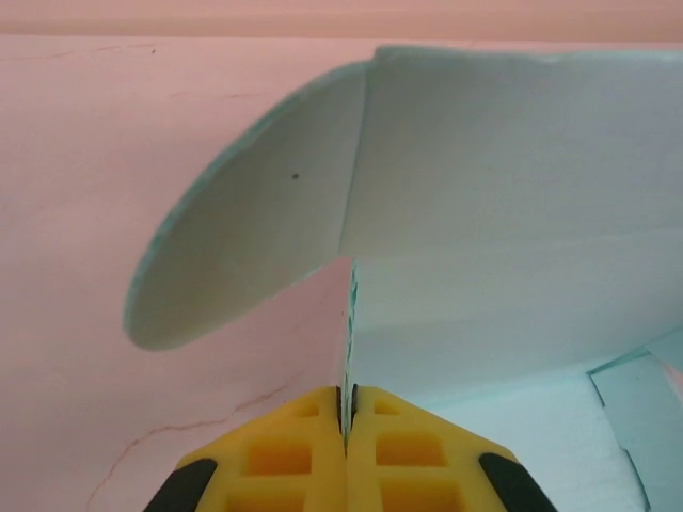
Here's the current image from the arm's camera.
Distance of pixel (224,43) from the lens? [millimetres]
325
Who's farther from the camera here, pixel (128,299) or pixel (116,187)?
pixel (116,187)
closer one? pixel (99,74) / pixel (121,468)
pixel (121,468)
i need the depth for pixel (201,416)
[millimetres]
189
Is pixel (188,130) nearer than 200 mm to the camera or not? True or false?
False
